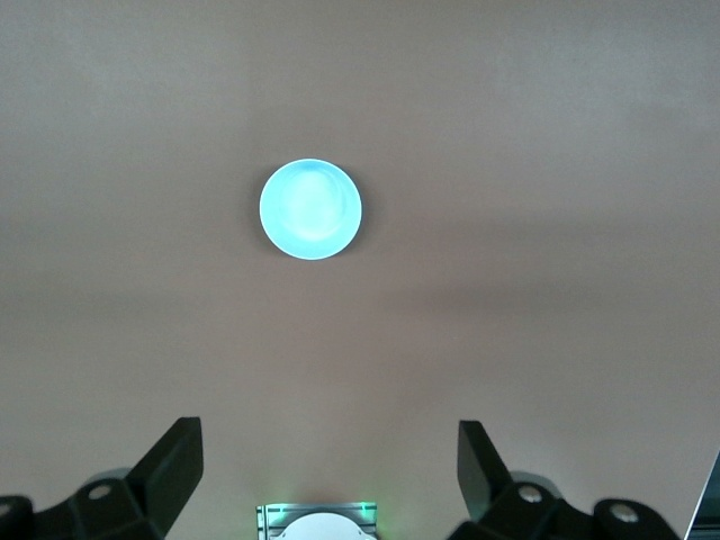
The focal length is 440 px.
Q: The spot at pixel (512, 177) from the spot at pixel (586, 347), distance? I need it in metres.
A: Best guess: 0.286 m.
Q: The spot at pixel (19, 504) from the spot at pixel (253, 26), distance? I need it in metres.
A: Best guess: 0.510 m.
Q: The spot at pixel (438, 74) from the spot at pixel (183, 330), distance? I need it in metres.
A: Best guess: 0.466 m.
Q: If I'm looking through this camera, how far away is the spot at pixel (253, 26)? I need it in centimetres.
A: The camera is 48.7 cm from the spot at pixel (253, 26).
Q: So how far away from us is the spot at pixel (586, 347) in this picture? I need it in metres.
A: It's about 0.645 m away.
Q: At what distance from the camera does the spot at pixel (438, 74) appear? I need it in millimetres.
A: Depth: 516 mm.
